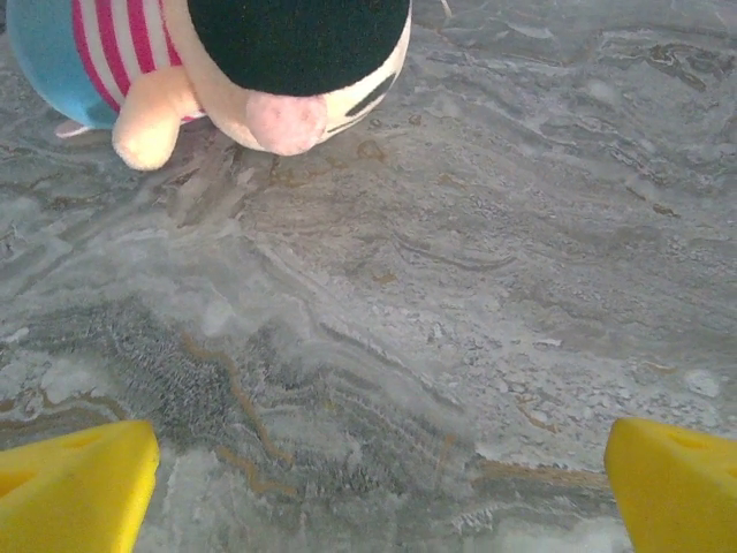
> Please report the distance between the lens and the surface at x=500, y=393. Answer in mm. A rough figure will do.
156
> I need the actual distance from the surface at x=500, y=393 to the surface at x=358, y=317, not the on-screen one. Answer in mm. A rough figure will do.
58
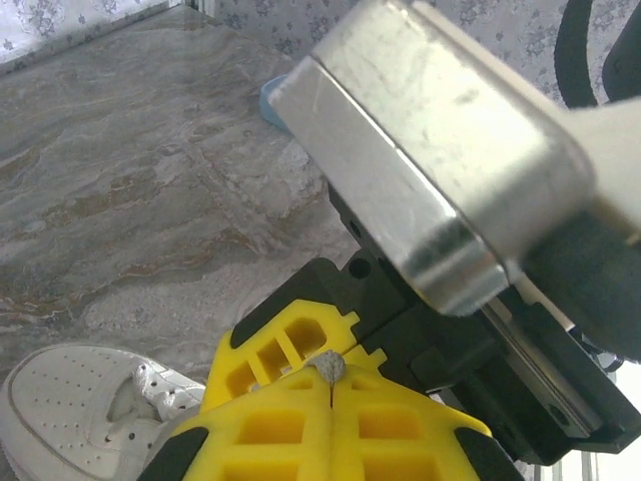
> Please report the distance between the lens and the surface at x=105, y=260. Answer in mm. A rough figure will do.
364
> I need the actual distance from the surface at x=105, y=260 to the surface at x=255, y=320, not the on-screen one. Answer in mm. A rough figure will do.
309
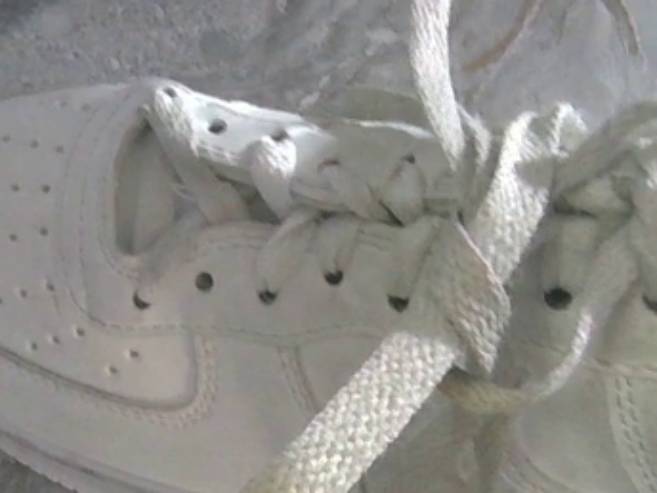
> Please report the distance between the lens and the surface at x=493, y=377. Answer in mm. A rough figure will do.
115
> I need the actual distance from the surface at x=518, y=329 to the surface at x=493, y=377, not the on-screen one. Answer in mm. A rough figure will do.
8
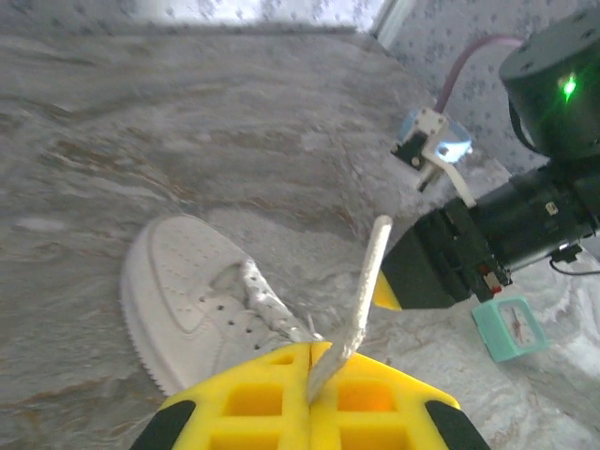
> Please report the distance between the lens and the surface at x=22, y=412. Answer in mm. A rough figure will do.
229
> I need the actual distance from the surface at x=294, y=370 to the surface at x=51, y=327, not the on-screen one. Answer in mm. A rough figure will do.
263
